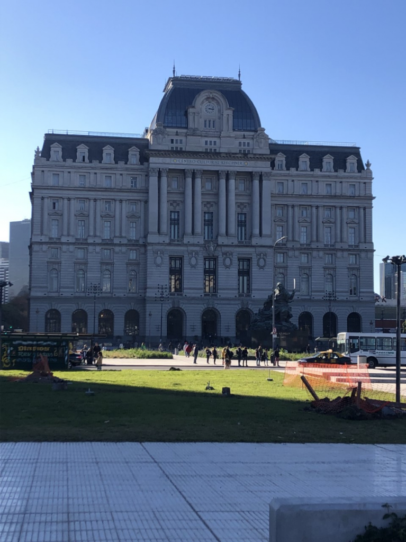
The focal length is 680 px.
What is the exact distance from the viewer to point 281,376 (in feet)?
150

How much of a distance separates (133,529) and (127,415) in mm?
12734

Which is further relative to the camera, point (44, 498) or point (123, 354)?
point (123, 354)

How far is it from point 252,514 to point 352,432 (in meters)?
10.0

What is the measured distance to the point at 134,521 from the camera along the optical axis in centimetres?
1115

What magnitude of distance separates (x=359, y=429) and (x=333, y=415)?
114 inches

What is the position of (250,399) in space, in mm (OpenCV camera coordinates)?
(2053, 5531, 29359)

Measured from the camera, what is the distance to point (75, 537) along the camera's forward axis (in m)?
10.2

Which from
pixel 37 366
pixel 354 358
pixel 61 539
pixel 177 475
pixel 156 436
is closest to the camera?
pixel 61 539

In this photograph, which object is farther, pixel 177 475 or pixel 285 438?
pixel 285 438

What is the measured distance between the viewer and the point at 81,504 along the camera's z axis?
39.5 feet

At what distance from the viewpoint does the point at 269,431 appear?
68.2ft

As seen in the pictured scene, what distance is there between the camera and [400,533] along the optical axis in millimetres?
8281

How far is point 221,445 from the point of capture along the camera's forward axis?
18.5m

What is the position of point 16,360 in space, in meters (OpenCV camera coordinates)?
(-12.61, 6.07, 46.12)

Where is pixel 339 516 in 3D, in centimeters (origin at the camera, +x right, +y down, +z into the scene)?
(168, 302, 838)

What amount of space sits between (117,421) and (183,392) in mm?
10098

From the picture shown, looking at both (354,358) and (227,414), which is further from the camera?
(354,358)

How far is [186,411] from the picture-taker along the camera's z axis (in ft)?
80.9

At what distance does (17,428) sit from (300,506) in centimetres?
1359

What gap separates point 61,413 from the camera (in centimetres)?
2328

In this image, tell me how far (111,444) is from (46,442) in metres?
1.71

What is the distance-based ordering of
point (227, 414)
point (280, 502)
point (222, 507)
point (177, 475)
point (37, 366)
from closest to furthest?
point (280, 502) < point (222, 507) < point (177, 475) < point (227, 414) < point (37, 366)
